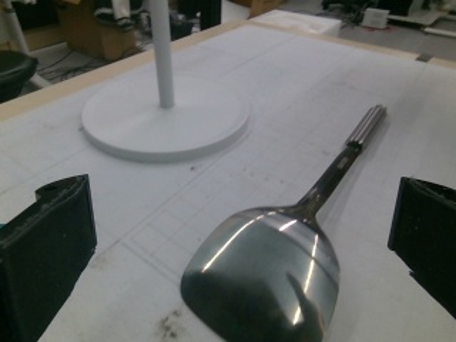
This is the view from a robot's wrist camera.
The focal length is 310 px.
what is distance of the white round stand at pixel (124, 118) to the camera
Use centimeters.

In camera coordinates, the white round stand at pixel (124, 118) has a depth of 36.6 centimeters.

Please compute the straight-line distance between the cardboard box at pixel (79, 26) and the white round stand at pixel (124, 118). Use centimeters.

The distance from the cardboard box at pixel (79, 26) to the white round stand at pixel (124, 118) is 218.8 centimeters.

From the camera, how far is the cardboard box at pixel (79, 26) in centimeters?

As far as I can tell, the cardboard box at pixel (79, 26) is 215.5 centimeters from the camera.

